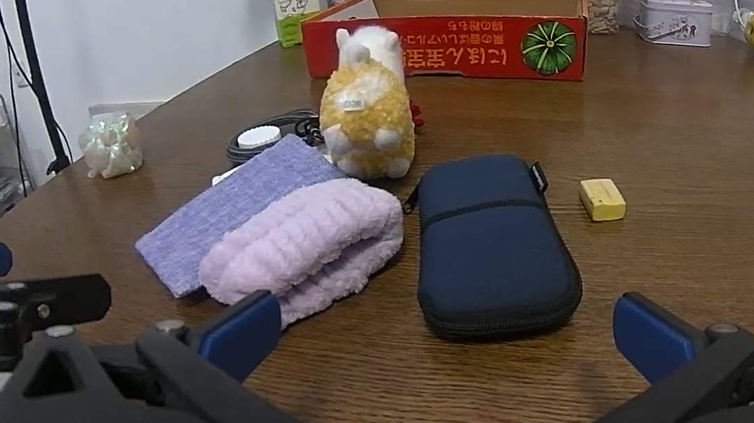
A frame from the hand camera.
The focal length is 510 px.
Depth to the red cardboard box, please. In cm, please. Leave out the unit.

51.5

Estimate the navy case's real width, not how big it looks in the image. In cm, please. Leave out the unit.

7.0

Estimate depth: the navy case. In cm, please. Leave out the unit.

22.5

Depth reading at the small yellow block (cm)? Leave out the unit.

29.7

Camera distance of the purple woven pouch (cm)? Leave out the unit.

28.5

